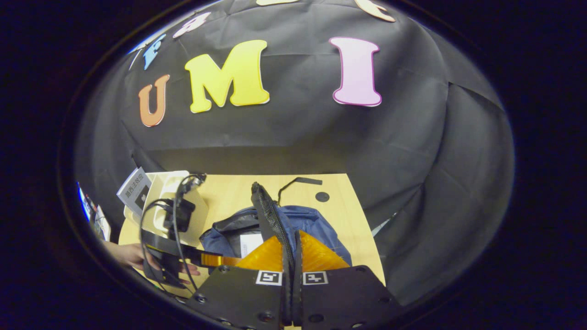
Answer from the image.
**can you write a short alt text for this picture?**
a fisheye view from a gripper with orange fingers over a wooden table, with colorful letters on a black cloth behind it.

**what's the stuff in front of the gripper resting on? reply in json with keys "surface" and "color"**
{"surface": "table", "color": "light wood"}

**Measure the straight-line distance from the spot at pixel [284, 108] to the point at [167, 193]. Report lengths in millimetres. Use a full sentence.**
The spot at pixel [284, 108] and the point at [167, 193] sit about 512 mm from each other.

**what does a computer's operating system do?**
it manages the hardware and lets other programs run and share resources.

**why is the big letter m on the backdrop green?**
it's not green, the m is yellow

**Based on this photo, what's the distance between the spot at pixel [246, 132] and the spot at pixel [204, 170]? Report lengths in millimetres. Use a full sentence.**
distance from the spot at pixel [246, 132] to the spot at pixel [204, 170] is roughly 363 mm

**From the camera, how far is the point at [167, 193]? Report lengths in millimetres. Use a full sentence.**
The camera is separated from the point at [167, 193] by 377 mm.

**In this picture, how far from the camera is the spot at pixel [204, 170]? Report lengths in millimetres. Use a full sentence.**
From the viewpoint of this photo, the spot at pixel [204, 170] is 704 mm away.

